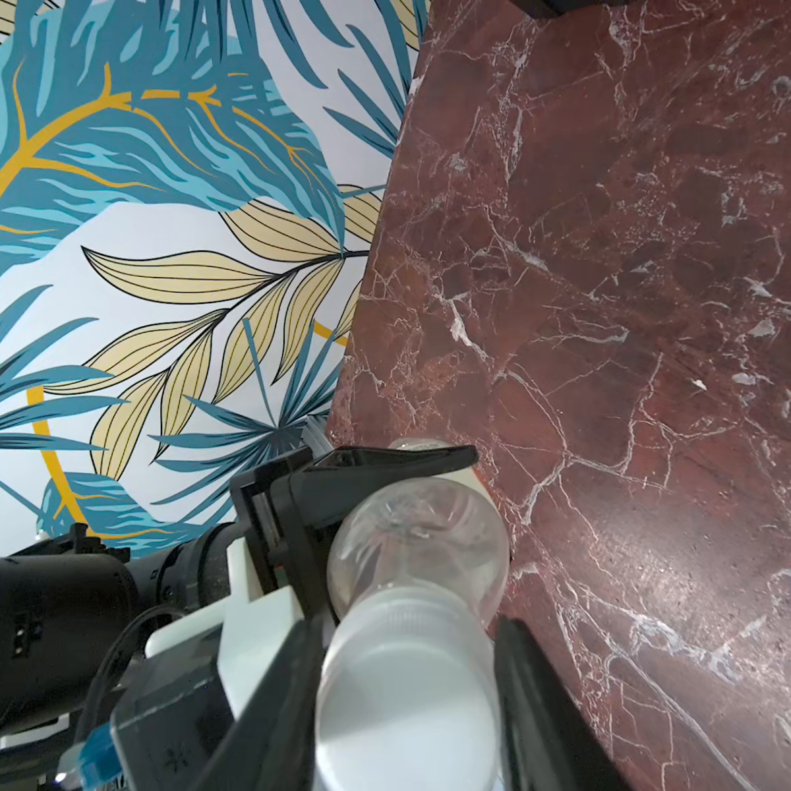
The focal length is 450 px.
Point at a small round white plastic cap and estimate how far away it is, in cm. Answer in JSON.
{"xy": [406, 699], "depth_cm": 8.2}
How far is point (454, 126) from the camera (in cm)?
52.4
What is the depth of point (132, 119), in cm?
48.9
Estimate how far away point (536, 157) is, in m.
0.432
